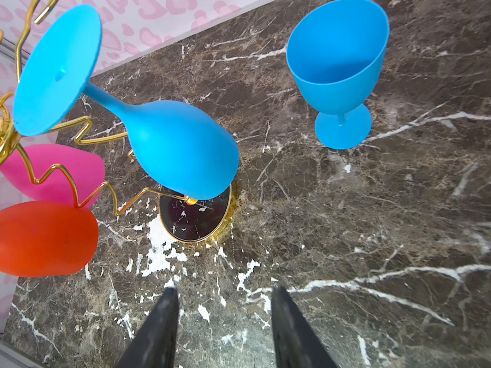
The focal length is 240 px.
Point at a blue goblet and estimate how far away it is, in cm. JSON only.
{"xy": [338, 58], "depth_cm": 27.2}
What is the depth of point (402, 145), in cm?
30.8
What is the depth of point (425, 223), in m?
0.276
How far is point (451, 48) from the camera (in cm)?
31.1
